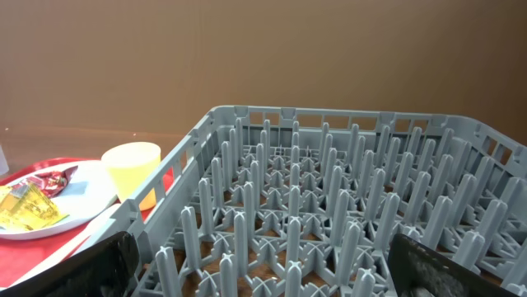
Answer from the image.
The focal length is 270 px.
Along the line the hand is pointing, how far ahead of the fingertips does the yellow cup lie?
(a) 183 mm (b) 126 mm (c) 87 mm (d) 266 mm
(d) 266 mm
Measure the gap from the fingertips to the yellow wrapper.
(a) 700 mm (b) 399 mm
(b) 399 mm
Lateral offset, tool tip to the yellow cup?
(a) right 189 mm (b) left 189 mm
(b) left 189 mm
